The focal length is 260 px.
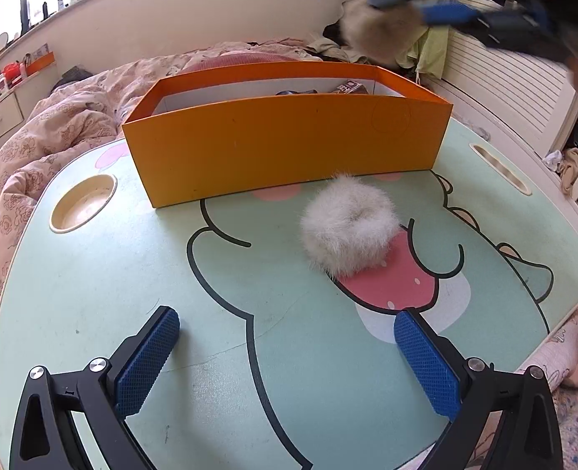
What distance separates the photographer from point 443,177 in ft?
0.67

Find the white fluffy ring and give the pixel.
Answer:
(349, 228)

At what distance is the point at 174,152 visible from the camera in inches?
5.44

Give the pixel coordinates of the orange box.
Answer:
[287, 145]

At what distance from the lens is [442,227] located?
159mm

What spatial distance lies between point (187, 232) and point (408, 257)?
0.446ft

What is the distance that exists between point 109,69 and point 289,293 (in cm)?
152.6

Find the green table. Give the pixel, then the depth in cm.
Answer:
(100, 291), 11.9 cm

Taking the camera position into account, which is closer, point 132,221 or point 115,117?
point 132,221

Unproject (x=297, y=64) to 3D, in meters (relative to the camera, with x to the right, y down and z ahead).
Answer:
(0.009, -0.176, 0.223)

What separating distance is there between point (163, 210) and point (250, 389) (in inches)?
5.15

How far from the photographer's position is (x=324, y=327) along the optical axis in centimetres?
11.3

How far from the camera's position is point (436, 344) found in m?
0.07

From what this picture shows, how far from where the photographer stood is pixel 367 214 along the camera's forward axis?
4.97 inches

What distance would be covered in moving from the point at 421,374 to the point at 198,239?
136mm

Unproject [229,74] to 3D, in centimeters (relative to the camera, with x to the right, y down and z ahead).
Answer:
(-5.9, -15.9, 21.4)

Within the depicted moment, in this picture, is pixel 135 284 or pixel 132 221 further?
pixel 132 221

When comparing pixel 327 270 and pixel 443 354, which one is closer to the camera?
pixel 443 354

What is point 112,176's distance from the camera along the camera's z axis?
0.20m

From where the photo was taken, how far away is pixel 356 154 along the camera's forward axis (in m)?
0.17
